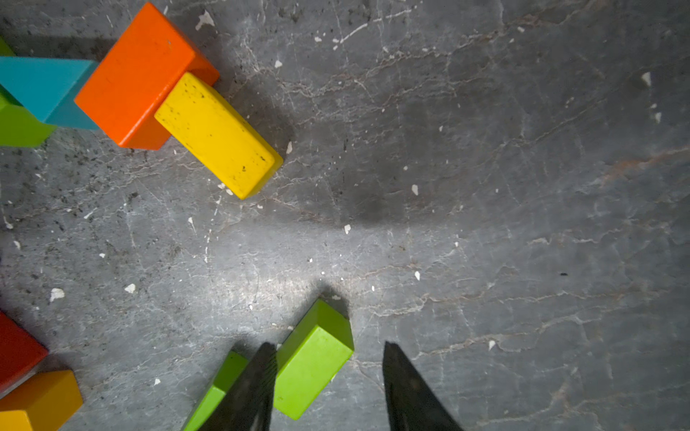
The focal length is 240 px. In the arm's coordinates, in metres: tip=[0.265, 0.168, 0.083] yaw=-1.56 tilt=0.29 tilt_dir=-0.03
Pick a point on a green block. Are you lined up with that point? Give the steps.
Green block: pixel (317, 349)
Going straight down, the gripper lands at: (334, 274)
Gap right in the picture ≈ -0.010 m
Gap up in the picture ≈ -0.033 m
Picture right, in the arm's axes = (cos(yaw), sin(yaw)) = (cos(-1.56), sin(-1.56)) = (0.011, -1.000)
Picture up, in the arm's axes = (-sin(yaw), cos(yaw)) = (1.000, 0.011)
Move = gap right × picture right + gap up × picture up = -0.010 × (0.011, -1.000) + (-0.033) × (1.000, 0.011) = (-0.033, 0.010) m
Target = tip + move = (0.265, 0.168) + (-0.033, 0.010) = (0.232, 0.178) m
Distance to move = √((-0.033)² + 0.010²) = 0.034 m
Lined up (within 0.02 m)? 0.034 ≥ 0.02, so no
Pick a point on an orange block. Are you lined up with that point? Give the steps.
Orange block: pixel (128, 87)
Going straight down, the gripper lands at: (334, 274)
Gap right in the picture ≈ -0.101 m
Gap up in the picture ≈ 0.103 m
Picture right, in the arm's axes = (cos(yaw), sin(yaw)) = (cos(-1.56), sin(-1.56)) = (0.011, -1.000)
Picture up, in the arm's axes = (-sin(yaw), cos(yaw)) = (1.000, 0.011)
Move = gap right × picture right + gap up × picture up = -0.101 × (0.011, -1.000) + 0.103 × (1.000, 0.011) = (0.102, 0.102) m
Target = tip + move = (0.265, 0.168) + (0.102, 0.102) = (0.367, 0.270) m
Distance to move = √(0.102² + 0.102²) = 0.144 m
Lined up (within 0.02 m)? 0.144 ≥ 0.02, so no
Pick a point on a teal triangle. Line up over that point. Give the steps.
Teal triangle: pixel (49, 99)
Going straight down, the gripper lands at: (334, 274)
Gap right in the picture ≈ -0.140 m
Gap up in the picture ≈ 0.098 m
Picture right, in the arm's axes = (cos(yaw), sin(yaw)) = (cos(-1.56), sin(-1.56)) = (0.011, -1.000)
Picture up, in the arm's axes = (-sin(yaw), cos(yaw)) = (1.000, 0.011)
Move = gap right × picture right + gap up × picture up = -0.140 × (0.011, -1.000) + 0.098 × (1.000, 0.011) = (0.096, 0.141) m
Target = tip + move = (0.265, 0.168) + (0.096, 0.141) = (0.361, 0.309) m
Distance to move = √(0.096² + 0.141²) = 0.171 m
Already lined up (within 0.02 m)? 0.171 ≥ 0.02, so no
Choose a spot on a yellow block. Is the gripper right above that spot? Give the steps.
Yellow block: pixel (199, 119)
Going straight down, the gripper lands at: (334, 274)
Gap right in the picture ≈ -0.068 m
Gap up in the picture ≈ 0.090 m
Picture right, in the arm's axes = (cos(yaw), sin(yaw)) = (cos(-1.56), sin(-1.56)) = (0.011, -1.000)
Picture up, in the arm's axes = (-sin(yaw), cos(yaw)) = (1.000, 0.011)
Move = gap right × picture right + gap up × picture up = -0.068 × (0.011, -1.000) + 0.090 × (1.000, 0.011) = (0.089, 0.069) m
Target = tip + move = (0.265, 0.168) + (0.089, 0.069) = (0.354, 0.237) m
Distance to move = √(0.089² + 0.069²) = 0.113 m
Lined up (within 0.02 m)? 0.113 ≥ 0.02, so no
